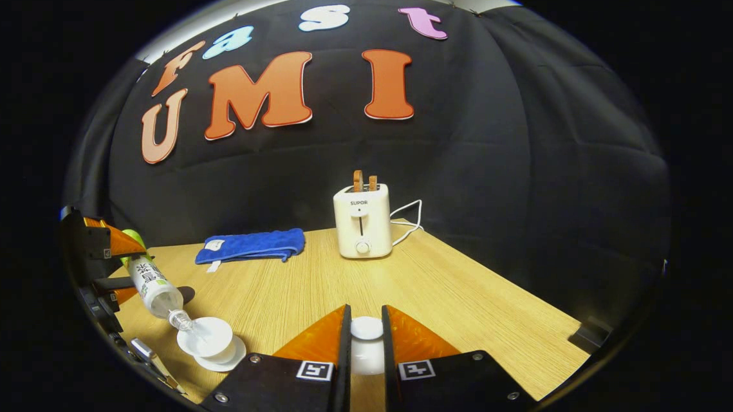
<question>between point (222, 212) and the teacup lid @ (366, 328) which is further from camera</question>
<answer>Point (222, 212) is farther.</answer>
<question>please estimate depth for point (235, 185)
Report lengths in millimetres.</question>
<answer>567 mm, roughly.</answer>
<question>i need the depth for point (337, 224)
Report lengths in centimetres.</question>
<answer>That's 46.0 cm.</answer>
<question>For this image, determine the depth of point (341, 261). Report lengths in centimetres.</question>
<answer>I'd estimate 45.1 cm.</answer>
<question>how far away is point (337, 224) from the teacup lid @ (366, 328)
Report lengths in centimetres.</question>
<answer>Close to 35.6 cm.</answer>
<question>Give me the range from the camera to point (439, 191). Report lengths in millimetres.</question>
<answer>Close to 715 mm.</answer>
